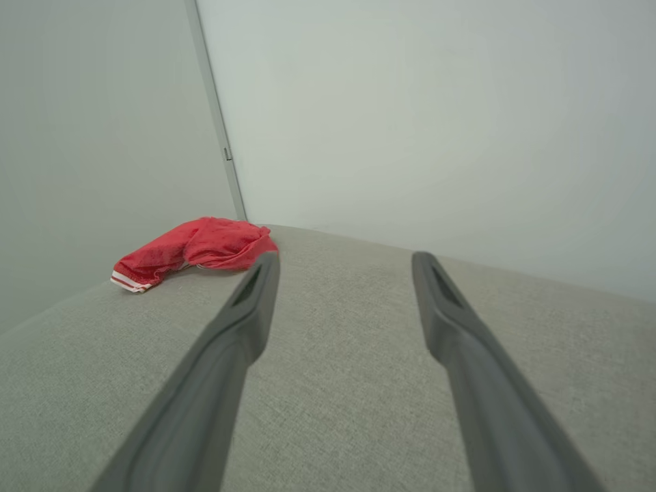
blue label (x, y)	no blue label in view
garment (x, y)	<198, 247>
